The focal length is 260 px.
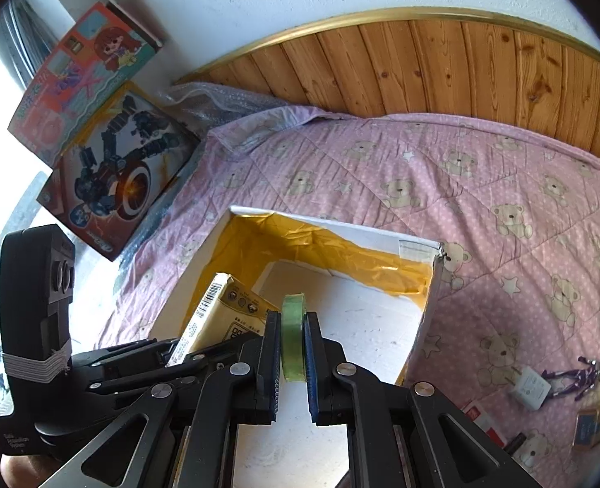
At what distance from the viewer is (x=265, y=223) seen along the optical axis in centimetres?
27.4

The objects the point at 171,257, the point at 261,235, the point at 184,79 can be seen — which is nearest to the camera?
the point at 261,235

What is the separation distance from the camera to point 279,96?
0.564m

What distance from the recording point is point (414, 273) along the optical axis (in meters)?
0.202

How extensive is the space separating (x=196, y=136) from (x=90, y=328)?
623 mm

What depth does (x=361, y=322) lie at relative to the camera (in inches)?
10.60

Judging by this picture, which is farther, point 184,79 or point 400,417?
point 184,79

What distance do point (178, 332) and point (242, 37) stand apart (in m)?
0.608

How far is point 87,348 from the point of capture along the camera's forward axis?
0.443 m

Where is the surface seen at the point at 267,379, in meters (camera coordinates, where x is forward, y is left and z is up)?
(0.073, 0.010, -0.043)

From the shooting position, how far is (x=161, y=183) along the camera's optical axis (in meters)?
0.633

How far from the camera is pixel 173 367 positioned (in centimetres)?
10.7

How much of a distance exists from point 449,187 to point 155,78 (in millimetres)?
838

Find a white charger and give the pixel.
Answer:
(531, 386)

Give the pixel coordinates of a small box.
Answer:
(596, 423)

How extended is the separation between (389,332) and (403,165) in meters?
0.264

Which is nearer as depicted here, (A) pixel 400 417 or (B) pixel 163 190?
(A) pixel 400 417

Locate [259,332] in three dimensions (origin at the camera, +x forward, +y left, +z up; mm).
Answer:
(163, 27, -60)

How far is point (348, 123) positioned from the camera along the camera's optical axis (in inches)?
19.90
